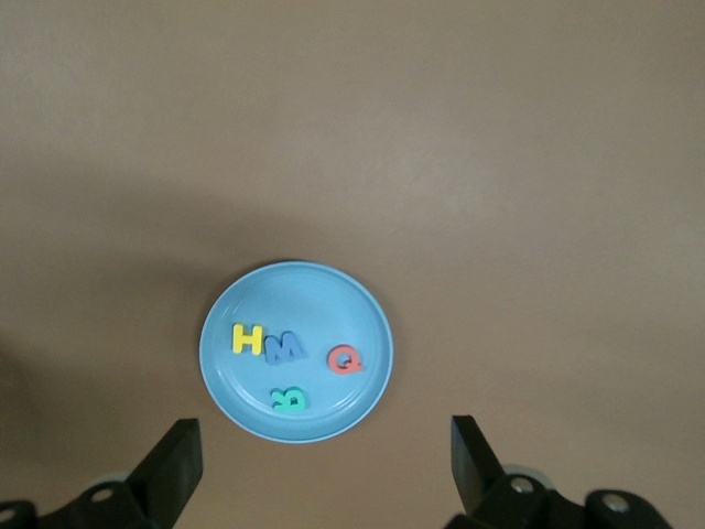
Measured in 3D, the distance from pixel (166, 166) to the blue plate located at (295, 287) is 17 centimetres.
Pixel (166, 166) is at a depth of 42 centimetres.
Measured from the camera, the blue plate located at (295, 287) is 44 centimetres away.
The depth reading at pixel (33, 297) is 43 centimetres.
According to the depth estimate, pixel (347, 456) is 49 centimetres from the camera.
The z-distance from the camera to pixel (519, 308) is 47 centimetres.
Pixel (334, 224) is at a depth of 44 centimetres.
